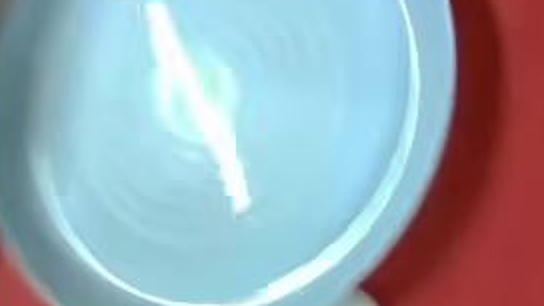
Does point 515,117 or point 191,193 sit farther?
point 191,193

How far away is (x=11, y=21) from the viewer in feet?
0.857

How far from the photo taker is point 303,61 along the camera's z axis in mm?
229

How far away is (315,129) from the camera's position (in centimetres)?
22.4

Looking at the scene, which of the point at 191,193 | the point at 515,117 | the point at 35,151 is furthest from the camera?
the point at 35,151

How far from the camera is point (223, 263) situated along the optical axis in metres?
0.229

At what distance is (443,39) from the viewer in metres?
0.198

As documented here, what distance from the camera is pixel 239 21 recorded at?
24.1 cm

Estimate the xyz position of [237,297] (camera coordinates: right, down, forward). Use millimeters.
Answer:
(-13, 50, 225)

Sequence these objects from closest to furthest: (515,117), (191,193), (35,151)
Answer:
(515,117) → (191,193) → (35,151)

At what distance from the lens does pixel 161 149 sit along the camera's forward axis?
0.804ft

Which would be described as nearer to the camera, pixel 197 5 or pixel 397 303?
pixel 397 303

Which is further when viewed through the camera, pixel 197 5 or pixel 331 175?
pixel 197 5

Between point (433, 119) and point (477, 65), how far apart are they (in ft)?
0.088

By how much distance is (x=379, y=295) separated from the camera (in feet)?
0.694

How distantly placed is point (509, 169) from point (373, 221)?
43 millimetres

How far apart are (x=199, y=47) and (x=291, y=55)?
0.038 m

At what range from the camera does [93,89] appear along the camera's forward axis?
0.260 meters

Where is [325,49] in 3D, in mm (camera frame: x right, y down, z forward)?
(17, -35, 226)

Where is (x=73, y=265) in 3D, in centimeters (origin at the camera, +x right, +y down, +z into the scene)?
(-7.8, 4.4, 24.5)

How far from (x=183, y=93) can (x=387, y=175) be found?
8.4cm

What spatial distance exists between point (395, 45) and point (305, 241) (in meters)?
0.070

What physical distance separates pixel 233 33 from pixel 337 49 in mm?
41
